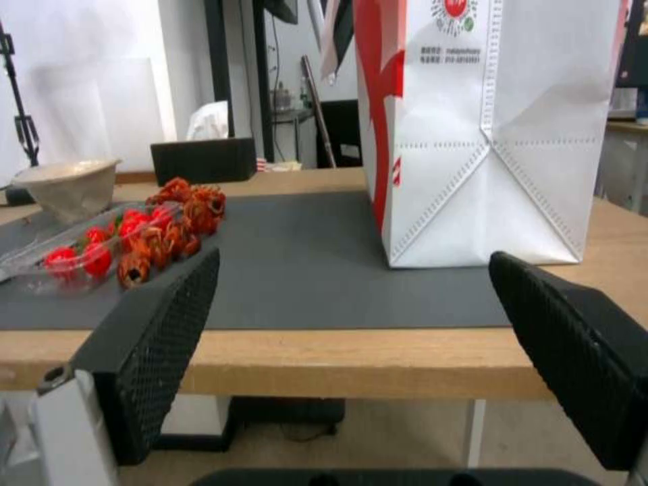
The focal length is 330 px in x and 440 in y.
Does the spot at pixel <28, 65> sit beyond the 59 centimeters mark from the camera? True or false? true
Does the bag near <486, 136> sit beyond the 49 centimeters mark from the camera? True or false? false
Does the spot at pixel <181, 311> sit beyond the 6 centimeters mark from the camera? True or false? true
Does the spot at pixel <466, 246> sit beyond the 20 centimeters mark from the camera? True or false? true
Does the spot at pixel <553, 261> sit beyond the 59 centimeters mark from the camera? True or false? false
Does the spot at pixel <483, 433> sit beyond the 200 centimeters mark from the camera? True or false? false
